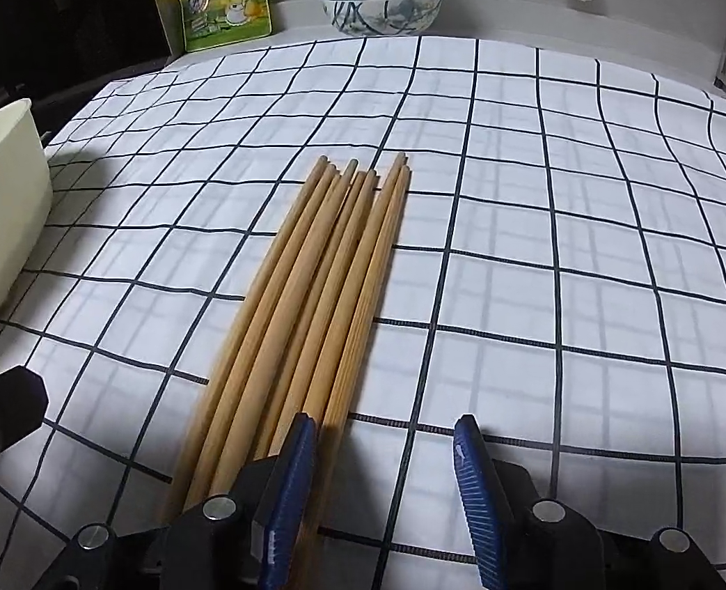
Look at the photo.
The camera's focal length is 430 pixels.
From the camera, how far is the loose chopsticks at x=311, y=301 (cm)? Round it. 16 cm.
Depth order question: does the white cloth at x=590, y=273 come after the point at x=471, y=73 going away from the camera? No.
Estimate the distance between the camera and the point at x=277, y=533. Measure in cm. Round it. 7 cm.
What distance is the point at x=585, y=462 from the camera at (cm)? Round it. 11 cm.
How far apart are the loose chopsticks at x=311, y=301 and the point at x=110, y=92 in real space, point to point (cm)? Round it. 41 cm.
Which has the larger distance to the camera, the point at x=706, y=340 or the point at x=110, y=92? The point at x=110, y=92.
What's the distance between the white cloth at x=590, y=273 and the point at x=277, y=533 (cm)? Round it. 15 cm.
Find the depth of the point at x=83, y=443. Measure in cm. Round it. 13 cm.
